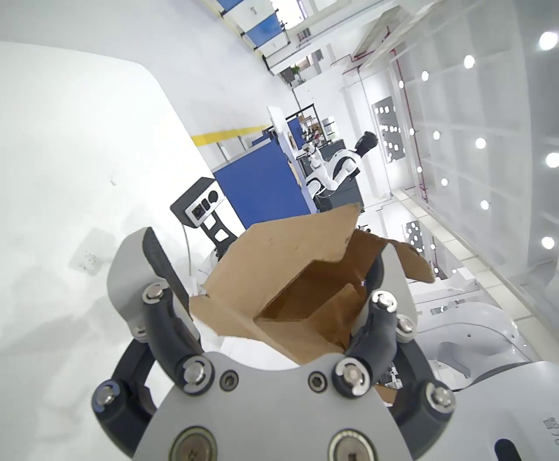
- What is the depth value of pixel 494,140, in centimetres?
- Close to 390.6 cm.
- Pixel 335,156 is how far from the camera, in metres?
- Looks like 2.255 m.
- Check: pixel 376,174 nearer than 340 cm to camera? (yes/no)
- no
